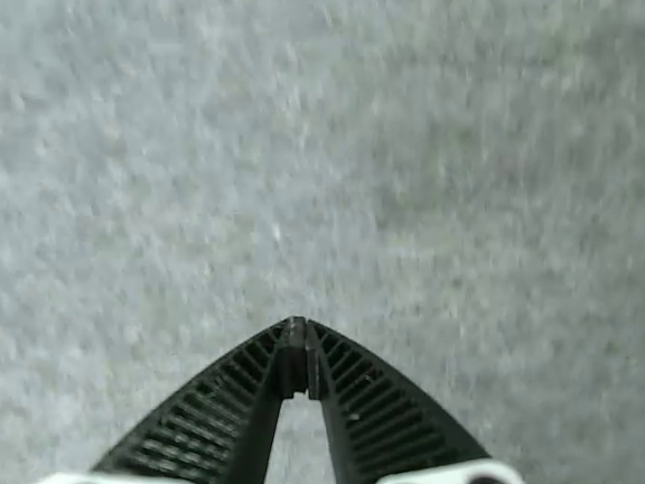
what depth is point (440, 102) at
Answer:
15.3 cm
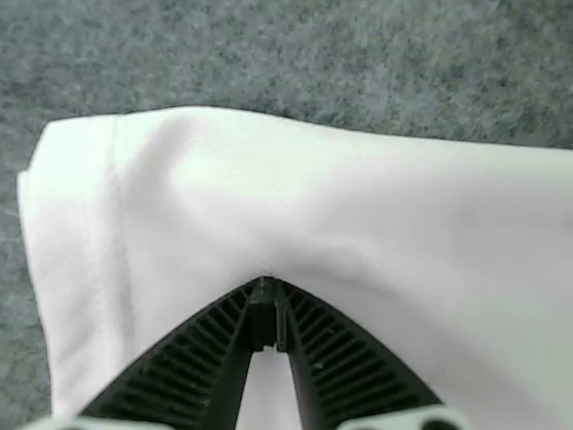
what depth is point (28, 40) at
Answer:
11.2 cm
